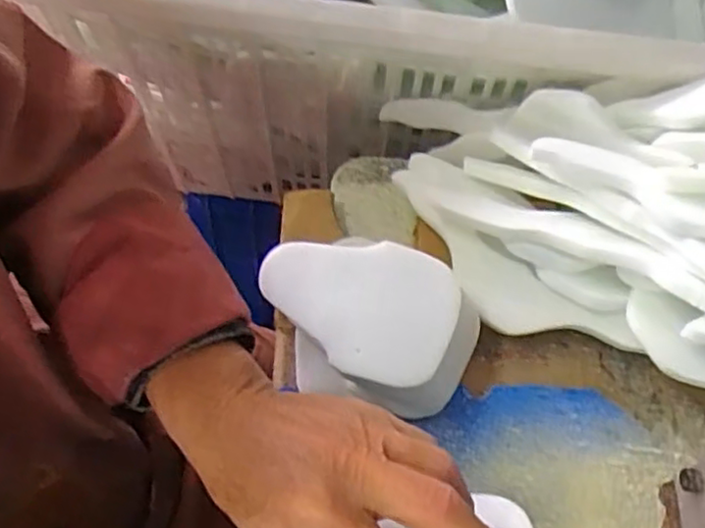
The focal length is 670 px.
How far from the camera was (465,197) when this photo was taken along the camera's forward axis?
1.779 feet

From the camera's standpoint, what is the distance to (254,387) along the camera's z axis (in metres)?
0.346

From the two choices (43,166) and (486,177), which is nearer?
(43,166)

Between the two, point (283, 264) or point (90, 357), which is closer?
point (90, 357)

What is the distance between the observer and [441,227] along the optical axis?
555mm

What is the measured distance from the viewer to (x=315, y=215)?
23.16 inches

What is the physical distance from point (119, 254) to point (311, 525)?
172 mm

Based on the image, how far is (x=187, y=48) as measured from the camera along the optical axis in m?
0.642

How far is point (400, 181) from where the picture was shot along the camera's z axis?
1.903 feet

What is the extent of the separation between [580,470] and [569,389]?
0.204ft

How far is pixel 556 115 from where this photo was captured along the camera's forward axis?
1.816 feet

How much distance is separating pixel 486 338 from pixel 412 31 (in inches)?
9.86

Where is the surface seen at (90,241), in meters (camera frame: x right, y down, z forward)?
(-0.140, -0.012, 0.359)

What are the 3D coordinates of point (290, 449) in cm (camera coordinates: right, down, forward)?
(-2.9, 8.5, 30.8)

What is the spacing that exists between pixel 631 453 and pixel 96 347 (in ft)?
1.259

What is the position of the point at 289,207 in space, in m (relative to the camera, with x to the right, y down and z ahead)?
(-0.055, -0.049, 0.584)

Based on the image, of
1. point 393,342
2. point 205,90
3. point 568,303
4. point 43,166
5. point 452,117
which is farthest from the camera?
point 205,90

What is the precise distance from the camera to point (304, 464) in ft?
0.986

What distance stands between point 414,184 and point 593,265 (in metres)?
0.156

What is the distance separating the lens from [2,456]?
0.355 metres

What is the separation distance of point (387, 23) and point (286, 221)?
18.3 cm

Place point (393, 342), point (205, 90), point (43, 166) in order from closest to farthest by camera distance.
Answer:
point (43, 166) < point (393, 342) < point (205, 90)

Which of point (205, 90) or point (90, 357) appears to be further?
point (205, 90)
